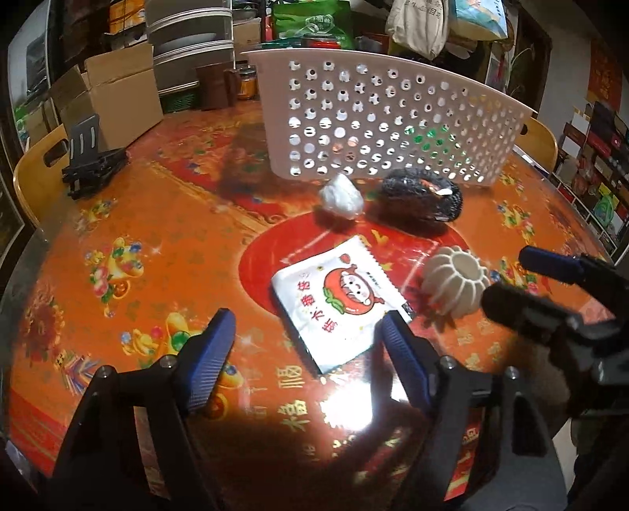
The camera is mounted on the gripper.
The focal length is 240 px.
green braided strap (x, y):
no green braided strap in this image
the spot at (328, 440) vs the white ribbed ball closest:
the spot at (328, 440)
the white perforated basket at (385, 118) depth value:
16.0 cm
the orange-red printed cover at (157, 236) → the spot at (160, 200) length:
5.8 cm
the spot at (145, 121) observed depth:
37.0 cm
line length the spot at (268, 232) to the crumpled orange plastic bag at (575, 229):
not found
